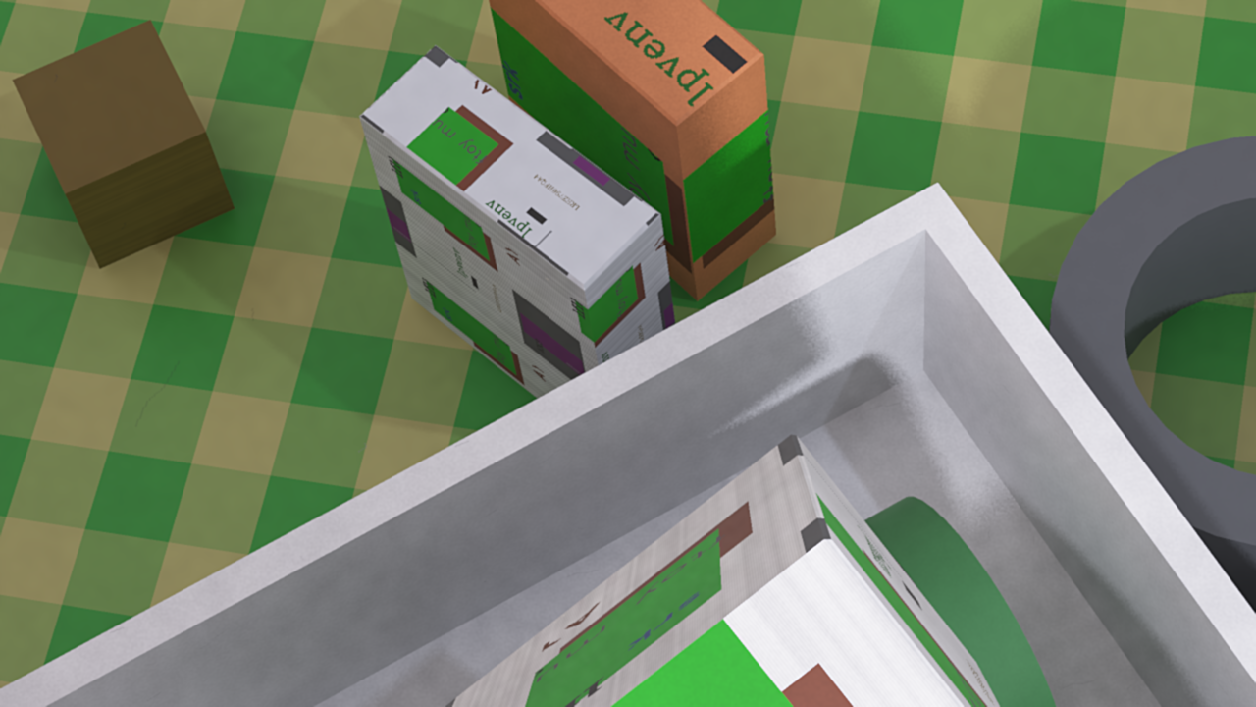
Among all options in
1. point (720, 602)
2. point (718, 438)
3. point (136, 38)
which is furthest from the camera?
point (136, 38)

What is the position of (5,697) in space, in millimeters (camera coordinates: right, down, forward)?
(-138, 76, 689)

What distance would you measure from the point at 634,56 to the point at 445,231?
6.2 cm

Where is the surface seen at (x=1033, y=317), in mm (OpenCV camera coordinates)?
(93, -8, 713)

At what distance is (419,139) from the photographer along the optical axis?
0.73m

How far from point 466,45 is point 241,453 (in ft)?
0.44

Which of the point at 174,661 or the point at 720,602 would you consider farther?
the point at 174,661

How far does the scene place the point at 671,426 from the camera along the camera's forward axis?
739mm

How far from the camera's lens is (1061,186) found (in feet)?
2.67

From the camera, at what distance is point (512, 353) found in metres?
0.78

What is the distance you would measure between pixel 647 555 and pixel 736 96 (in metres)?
0.16

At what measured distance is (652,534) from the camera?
77.4cm

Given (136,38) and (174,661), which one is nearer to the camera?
(174,661)

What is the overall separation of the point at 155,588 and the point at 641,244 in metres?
0.16

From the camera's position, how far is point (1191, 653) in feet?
2.29

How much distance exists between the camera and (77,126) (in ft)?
2.63

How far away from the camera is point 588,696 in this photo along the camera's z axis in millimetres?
499

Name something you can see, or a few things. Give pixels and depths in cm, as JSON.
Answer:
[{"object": "cube", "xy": [125, 143], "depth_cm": 79.7}]
